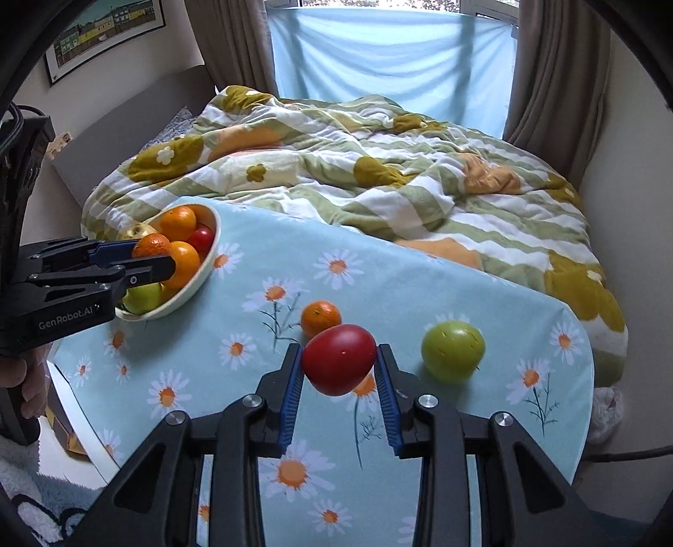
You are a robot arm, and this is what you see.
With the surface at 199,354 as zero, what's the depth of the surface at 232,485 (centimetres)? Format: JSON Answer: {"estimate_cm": -19.8}
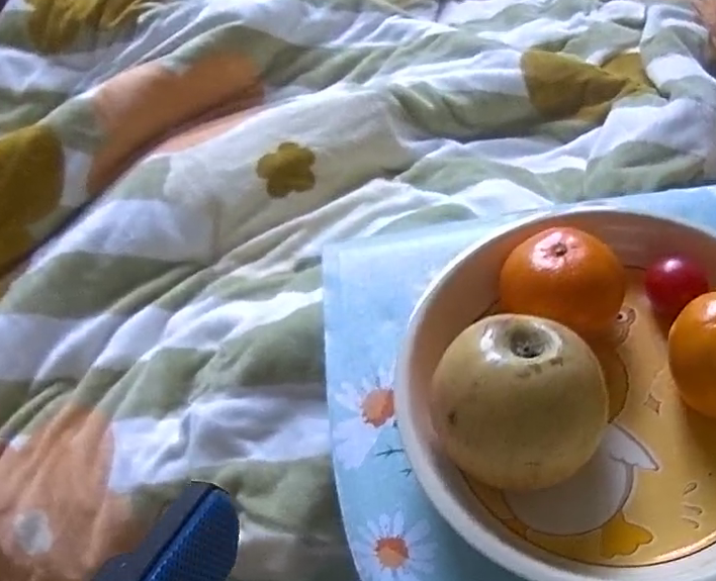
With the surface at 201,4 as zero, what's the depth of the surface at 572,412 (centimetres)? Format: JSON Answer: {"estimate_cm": -58.0}
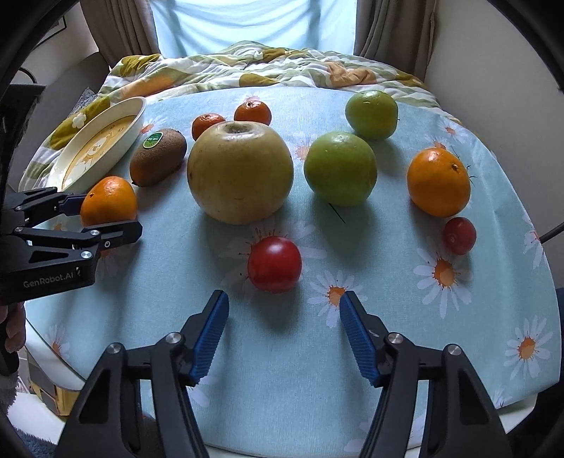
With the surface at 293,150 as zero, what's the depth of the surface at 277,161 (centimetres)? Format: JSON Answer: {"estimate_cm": -6.9}
